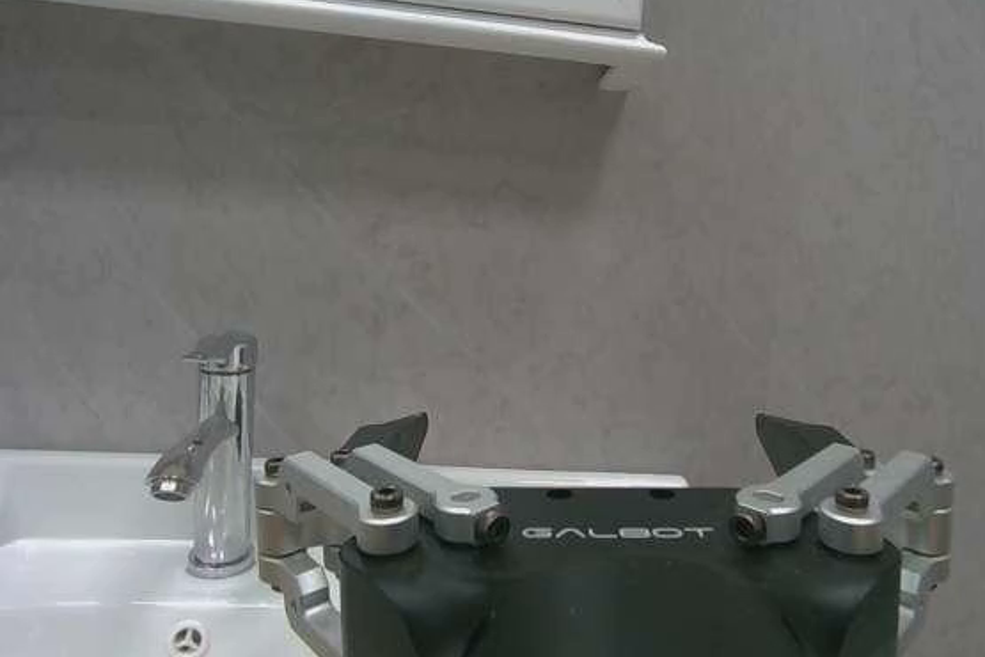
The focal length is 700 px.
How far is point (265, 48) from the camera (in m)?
0.61
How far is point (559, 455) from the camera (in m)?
0.67
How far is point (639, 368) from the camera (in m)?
0.67
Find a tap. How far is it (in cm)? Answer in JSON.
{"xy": [190, 459], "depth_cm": 46.9}
